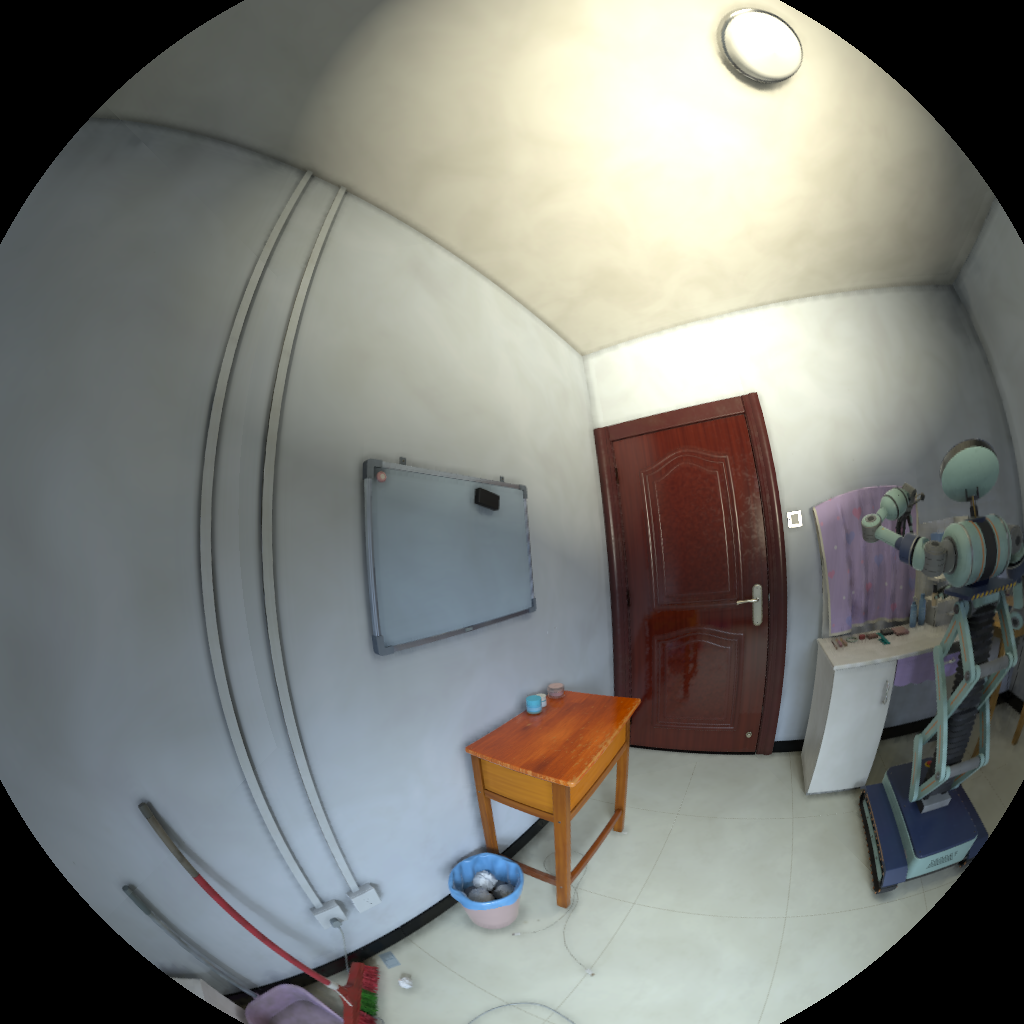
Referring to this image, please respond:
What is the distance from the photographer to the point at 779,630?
4.617 ft

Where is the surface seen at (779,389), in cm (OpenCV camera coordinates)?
(150.7, -69.0, 147.1)

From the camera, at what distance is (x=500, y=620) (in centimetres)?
117.2

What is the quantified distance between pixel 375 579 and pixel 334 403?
18.28 inches

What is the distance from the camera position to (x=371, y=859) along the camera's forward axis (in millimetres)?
580

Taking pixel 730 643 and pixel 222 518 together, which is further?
pixel 730 643

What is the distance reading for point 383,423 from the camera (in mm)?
913

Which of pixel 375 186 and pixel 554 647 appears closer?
pixel 375 186

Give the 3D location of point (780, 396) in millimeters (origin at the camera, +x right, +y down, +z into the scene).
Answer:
(1505, -647, 1470)

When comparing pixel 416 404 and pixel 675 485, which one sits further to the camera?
pixel 675 485

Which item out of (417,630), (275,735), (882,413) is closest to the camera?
(275,735)

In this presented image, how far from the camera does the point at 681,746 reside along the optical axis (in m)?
1.661

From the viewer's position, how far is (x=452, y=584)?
1.026 meters

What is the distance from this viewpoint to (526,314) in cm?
169.1

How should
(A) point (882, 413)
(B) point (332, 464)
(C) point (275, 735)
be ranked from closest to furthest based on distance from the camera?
(C) point (275, 735), (B) point (332, 464), (A) point (882, 413)

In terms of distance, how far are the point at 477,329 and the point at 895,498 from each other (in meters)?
1.905

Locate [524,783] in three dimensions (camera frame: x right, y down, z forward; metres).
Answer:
(0.038, 0.825, 0.834)

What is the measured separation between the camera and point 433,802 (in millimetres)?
809

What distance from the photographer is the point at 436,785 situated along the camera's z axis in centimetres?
83.7

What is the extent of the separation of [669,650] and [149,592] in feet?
7.358

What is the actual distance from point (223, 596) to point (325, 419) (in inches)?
19.14

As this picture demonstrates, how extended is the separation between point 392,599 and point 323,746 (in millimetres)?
431

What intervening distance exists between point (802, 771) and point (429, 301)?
9.452ft
